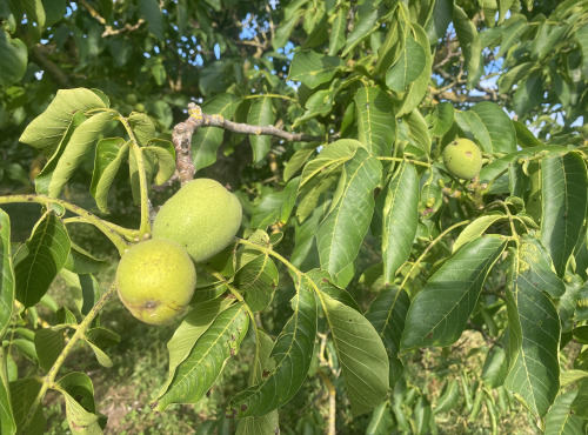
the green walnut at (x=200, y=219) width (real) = 4.3 centimeters
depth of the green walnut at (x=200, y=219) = 34.0 centimeters
